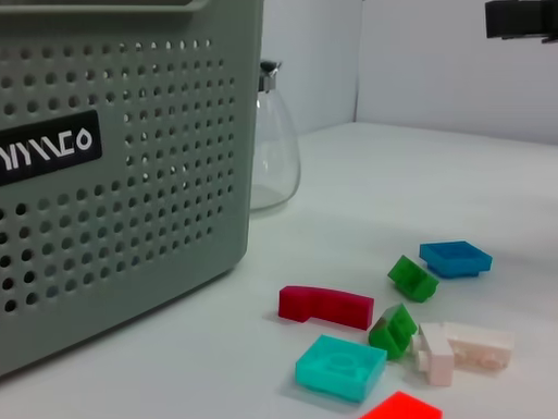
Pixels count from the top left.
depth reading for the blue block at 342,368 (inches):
12
